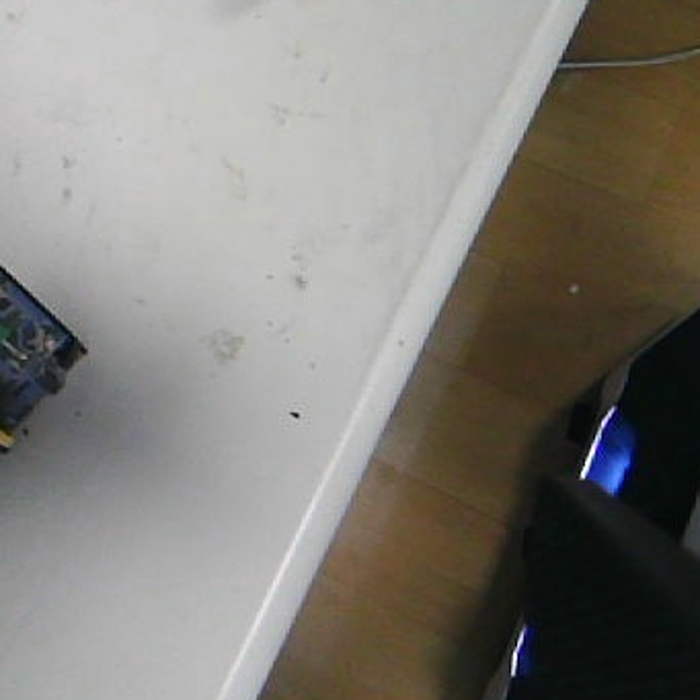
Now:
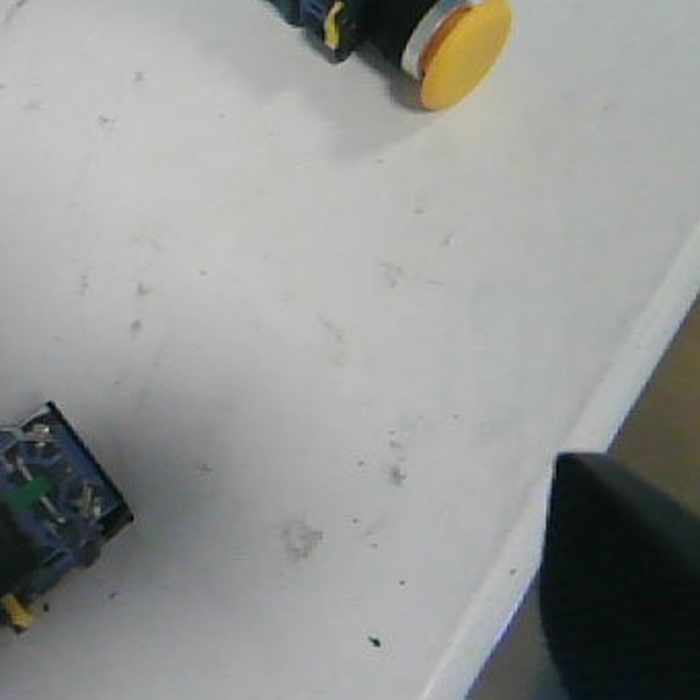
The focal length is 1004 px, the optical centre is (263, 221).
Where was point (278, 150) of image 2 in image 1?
[168, 21]
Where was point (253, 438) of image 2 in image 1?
[179, 270]
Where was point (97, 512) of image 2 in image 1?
[50, 346]
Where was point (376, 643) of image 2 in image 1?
[296, 416]
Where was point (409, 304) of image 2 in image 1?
[297, 139]
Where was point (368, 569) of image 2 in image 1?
[286, 360]
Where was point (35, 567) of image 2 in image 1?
[6, 396]
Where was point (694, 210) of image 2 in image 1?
[534, 19]
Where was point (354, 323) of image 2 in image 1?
[252, 162]
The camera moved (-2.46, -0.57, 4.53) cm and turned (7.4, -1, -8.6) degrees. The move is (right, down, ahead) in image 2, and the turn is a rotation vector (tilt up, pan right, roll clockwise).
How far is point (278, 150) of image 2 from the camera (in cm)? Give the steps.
In image 1: (168, 21)
Lens distortion: small
With the camera's turn undone = (168, 21) rotated by (-7.4, 1, 8.6) degrees = (208, 143)
Parallax in x = 208 - 278 = -70 px
Pixels from centre = 208 - 263 = -55 px
Depth = (focal length * move right - pixels from centre * move ahead) / parallax = (1004 * (-2.46) - (-55) * 4.53) / (-70) = (-2469.84 - (-249.15)) / (-70) = -2220.69 / (-70) = 31.7 cm
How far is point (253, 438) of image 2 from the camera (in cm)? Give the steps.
In image 1: (179, 270)
Lens distortion: small
With the camera's turn undone = (179, 270) rotated by (-7.4, 1, 8.6) degrees = (179, 389)
Parallax in x = 179 - 253 = -74 px
Pixels from centre = 179 - 263 = -84 px
Depth = (focal length * move right - pixels from centre * move ahead) / parallax = (1004 * (-2.46) - (-84) * 4.53) / (-74) = (-2469.84 - (-380.52)) / (-74) = -2089.32 / (-74) = 28.2 cm
